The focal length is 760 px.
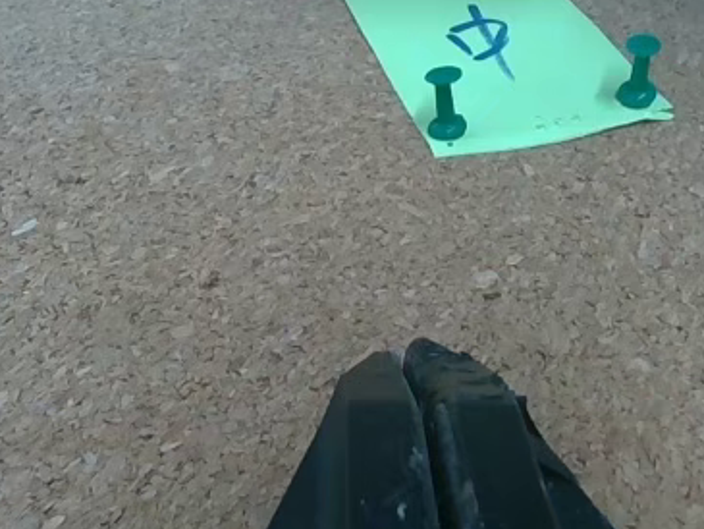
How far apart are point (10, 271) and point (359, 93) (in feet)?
0.254

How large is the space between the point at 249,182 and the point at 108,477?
0.201 feet

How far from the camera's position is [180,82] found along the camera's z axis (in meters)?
0.161

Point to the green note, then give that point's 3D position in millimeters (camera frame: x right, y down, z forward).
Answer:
(496, 49), at (32, -48, 174)

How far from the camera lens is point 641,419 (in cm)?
10.5

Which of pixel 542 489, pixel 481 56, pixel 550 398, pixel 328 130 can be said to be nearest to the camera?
pixel 542 489

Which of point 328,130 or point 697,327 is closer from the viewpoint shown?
point 697,327

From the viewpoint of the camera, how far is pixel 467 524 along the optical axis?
6.1 cm

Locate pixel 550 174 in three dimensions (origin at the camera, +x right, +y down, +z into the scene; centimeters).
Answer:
(3.7, -1.7, 14.3)

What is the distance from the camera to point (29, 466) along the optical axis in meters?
0.097

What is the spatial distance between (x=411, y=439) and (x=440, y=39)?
0.124 m

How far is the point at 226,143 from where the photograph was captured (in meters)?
0.147

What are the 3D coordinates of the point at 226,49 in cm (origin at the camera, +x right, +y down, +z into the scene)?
(-2.8, -4.8, 17.1)

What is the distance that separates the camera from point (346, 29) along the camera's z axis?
7.03 inches

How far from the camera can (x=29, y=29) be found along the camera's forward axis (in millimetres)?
175

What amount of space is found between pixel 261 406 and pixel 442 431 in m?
0.038

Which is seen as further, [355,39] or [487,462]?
[355,39]

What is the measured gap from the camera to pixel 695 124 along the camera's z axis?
15.6cm
